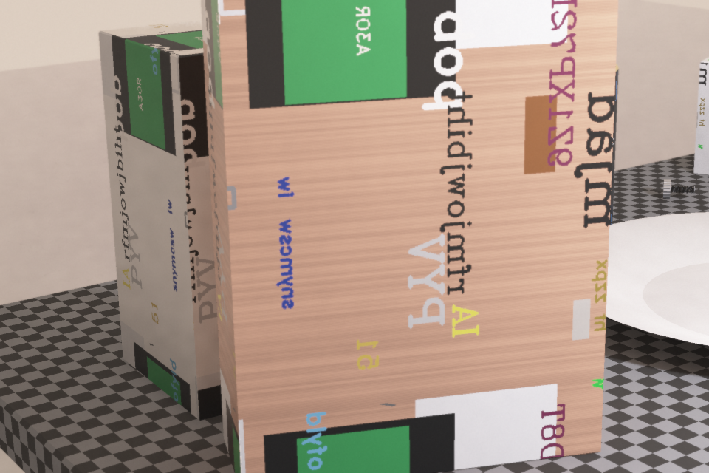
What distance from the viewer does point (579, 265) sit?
575mm

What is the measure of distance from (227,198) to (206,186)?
8.4 centimetres

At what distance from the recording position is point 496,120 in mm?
548

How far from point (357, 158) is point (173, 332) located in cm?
16.2

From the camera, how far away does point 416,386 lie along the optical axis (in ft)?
1.884

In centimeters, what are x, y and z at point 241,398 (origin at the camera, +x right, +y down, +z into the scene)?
(-4.7, 6.7, 55.8)

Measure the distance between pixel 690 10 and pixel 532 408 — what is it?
6.185 metres

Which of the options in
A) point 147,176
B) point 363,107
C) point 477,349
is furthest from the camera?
point 147,176

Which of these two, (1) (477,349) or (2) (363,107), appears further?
(1) (477,349)

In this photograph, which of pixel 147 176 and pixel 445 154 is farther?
pixel 147 176

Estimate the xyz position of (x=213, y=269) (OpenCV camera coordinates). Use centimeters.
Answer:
(-6.5, 1.5, 62.7)

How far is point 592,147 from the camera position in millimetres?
561

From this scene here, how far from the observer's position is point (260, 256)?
54.2cm

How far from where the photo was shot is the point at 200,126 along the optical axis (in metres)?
0.606

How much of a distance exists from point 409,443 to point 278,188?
12.9 cm

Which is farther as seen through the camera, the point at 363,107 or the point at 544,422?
the point at 544,422

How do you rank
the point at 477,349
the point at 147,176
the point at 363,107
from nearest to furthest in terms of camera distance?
the point at 363,107 < the point at 477,349 < the point at 147,176

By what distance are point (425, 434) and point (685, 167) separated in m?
0.567

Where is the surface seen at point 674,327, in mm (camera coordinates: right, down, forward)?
(172, 49, 728)

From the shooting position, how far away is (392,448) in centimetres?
58.0

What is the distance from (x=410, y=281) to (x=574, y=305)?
75mm

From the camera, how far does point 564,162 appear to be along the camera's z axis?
22.04 inches

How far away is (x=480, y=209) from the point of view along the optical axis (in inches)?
21.95
